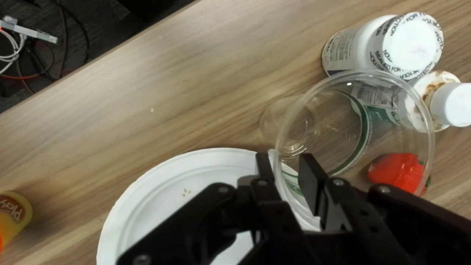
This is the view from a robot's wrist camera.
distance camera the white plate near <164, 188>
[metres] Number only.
0.240
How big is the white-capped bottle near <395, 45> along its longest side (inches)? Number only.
3.4
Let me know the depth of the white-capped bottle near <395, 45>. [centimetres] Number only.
16.2
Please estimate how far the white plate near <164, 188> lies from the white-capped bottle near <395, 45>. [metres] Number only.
0.205
